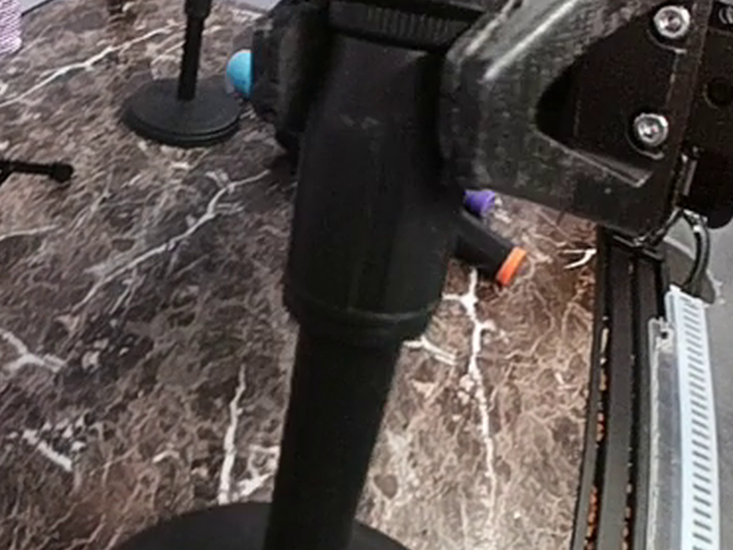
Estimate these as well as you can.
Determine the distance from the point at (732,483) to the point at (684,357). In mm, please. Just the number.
128
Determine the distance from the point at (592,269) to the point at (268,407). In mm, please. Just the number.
356
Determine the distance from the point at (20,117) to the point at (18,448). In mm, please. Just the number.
356
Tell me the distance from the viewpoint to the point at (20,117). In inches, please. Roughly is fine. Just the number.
22
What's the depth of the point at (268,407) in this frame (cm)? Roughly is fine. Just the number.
41
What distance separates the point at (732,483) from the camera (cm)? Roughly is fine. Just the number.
47
